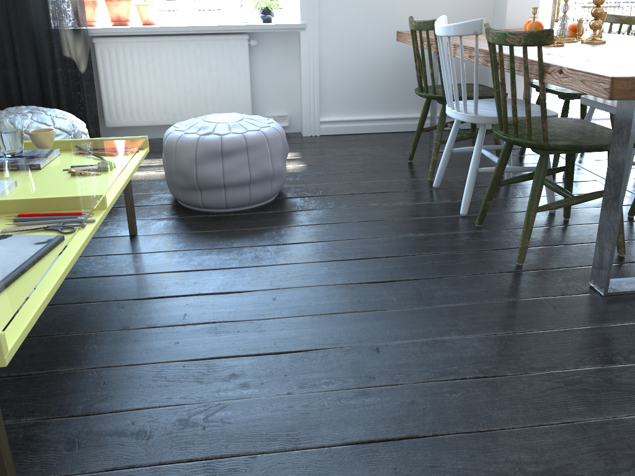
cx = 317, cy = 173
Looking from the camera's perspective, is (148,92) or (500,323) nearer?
(500,323)

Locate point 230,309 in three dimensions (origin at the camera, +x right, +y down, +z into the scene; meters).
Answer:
(-0.27, 0.43, 1.71)

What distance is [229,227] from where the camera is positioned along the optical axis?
7.69 ft

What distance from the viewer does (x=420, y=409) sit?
1279 mm

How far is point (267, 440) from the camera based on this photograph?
3.93 feet

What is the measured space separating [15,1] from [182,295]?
2465 mm

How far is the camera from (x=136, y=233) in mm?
2272

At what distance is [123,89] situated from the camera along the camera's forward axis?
3.65 meters

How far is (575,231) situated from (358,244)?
900mm

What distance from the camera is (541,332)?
1.57m

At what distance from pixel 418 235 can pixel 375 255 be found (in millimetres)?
268

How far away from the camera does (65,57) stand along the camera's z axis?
3.42 meters

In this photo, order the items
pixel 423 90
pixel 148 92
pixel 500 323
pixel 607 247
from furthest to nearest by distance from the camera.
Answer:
1. pixel 148 92
2. pixel 423 90
3. pixel 607 247
4. pixel 500 323

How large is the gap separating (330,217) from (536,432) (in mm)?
1327

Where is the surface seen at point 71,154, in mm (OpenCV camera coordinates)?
(-4016, -308, 8897)

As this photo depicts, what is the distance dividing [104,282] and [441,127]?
5.84 feet

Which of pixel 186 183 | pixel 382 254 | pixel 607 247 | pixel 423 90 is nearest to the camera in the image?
pixel 607 247

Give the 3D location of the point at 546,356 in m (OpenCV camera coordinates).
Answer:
(0.62, 0.49, 1.47)

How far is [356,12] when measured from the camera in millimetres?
3658

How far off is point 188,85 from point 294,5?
999mm

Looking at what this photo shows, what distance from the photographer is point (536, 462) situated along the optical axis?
1.13 meters

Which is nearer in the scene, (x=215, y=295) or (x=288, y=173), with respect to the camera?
(x=215, y=295)

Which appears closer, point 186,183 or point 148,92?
point 186,183
